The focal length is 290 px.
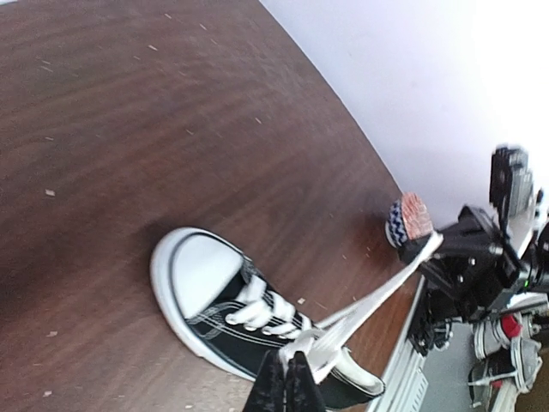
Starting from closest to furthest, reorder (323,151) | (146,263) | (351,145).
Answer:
(146,263)
(323,151)
(351,145)

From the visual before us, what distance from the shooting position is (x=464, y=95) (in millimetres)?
451

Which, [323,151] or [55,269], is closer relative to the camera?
[55,269]

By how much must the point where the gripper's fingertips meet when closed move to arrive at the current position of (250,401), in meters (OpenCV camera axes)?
(-0.009, -0.005, -0.030)

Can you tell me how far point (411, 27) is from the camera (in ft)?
1.429

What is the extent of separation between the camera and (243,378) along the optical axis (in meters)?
0.237

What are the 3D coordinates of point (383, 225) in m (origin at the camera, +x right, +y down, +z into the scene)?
(0.172, 0.018, 0.471)

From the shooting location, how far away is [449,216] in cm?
59.5

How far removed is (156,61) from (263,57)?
0.645ft

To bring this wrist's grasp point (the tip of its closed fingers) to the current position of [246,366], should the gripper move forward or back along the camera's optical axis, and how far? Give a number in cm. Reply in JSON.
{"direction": "forward", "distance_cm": 12.6}

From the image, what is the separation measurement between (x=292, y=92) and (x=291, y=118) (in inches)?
2.56

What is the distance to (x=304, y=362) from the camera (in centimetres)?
8.1

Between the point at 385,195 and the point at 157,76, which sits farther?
the point at 385,195

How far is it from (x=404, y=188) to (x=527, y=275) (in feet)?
1.526

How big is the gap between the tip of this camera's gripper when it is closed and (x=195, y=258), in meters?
0.138

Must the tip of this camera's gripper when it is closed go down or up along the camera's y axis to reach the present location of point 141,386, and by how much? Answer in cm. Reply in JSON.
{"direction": "down", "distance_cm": 8.4}

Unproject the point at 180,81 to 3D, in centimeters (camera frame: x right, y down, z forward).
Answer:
(-12.3, -16.2, 31.1)

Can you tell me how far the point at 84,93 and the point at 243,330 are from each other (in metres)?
0.274

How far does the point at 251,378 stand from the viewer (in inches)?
8.94

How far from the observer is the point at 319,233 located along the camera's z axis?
36.7 centimetres

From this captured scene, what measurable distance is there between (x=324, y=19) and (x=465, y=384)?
0.882 m

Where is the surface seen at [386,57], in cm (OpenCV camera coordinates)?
(21.0, -31.6, 49.5)

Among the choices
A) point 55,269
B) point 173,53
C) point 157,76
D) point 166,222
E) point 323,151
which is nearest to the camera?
point 55,269

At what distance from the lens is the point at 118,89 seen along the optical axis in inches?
10.04

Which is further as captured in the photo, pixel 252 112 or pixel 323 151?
pixel 323 151

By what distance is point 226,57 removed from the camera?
0.375m

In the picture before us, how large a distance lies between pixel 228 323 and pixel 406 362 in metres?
0.337
